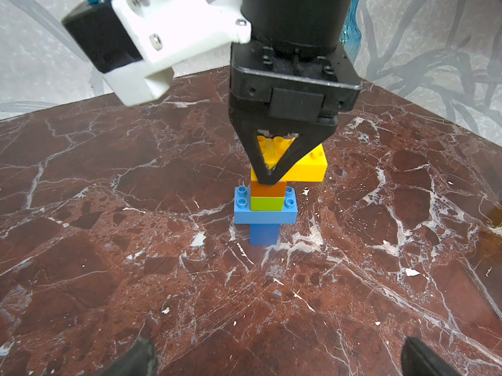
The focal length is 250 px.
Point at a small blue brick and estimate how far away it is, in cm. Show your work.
Position in the image: (263, 232)
Endpoints: (250, 234), (278, 234)
Span in pixels = 278 − 250 = 28 px
Actual span ≈ 3.2 cm
Distance from the camera = focal length × actual span / span in pixels = 250 × 3.2 / 28 = 28.6 cm
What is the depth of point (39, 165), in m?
0.328
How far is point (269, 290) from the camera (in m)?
0.254
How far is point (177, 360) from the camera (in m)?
0.207
